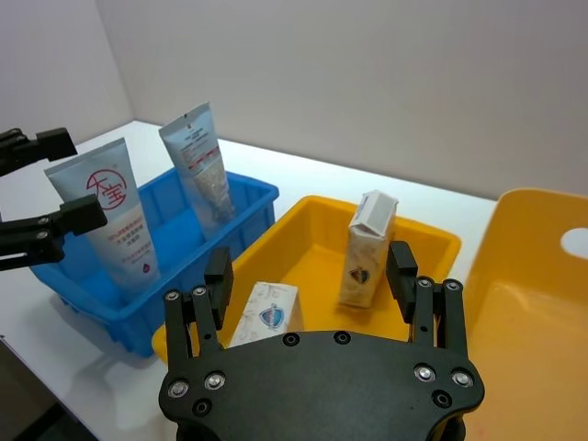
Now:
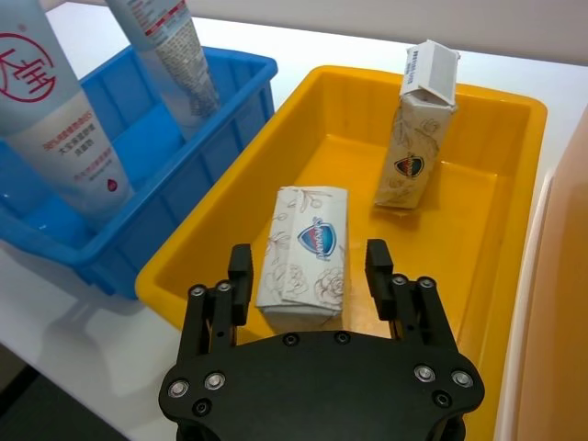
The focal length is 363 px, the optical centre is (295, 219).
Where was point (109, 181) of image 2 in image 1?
[145, 265]
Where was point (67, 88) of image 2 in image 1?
[131, 201]
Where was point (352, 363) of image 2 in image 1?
on the gripper
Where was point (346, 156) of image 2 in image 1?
[325, 262]
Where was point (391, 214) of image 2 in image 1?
[349, 310]
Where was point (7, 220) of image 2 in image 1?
[71, 286]
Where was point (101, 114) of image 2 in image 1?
[147, 215]
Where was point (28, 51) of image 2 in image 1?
[114, 179]
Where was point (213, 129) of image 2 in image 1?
[225, 235]
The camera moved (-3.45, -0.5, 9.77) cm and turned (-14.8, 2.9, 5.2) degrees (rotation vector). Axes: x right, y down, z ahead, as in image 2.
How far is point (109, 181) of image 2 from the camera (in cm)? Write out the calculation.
In image 1: (145, 265)
Lens distortion: small
Corrected for the turn = (145, 265) rotated by (14.8, -2.9, -5.2) degrees = (124, 185)
Shift in x = 124 - 109 = 15 px
Pixels from centre = 124 - 295 = -171 px
Depth = (focal length * move right - pixels from centre * move ahead) / shift = (363 * (-3.45) - (-171) * 9.77) / 15 = (-1252.35 - (-1670.67)) / 15 = 418.32 / 15 = 27.9 cm
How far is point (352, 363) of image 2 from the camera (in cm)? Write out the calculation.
In image 1: it moves with the camera, so can't triangulate
Depth ≈ 11.1 cm
